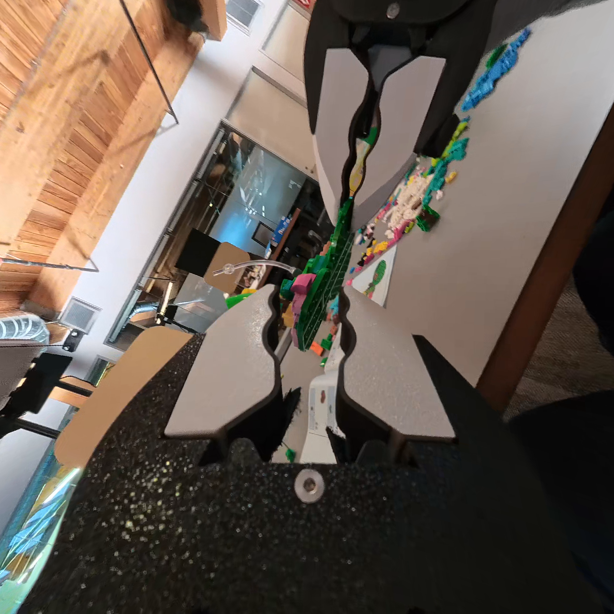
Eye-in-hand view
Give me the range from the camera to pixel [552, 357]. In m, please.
around 0.77m
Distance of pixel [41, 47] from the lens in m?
around 2.27m
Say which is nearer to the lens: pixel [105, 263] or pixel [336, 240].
pixel [336, 240]
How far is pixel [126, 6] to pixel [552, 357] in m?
around 4.20m
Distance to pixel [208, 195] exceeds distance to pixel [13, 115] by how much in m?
around 1.71m
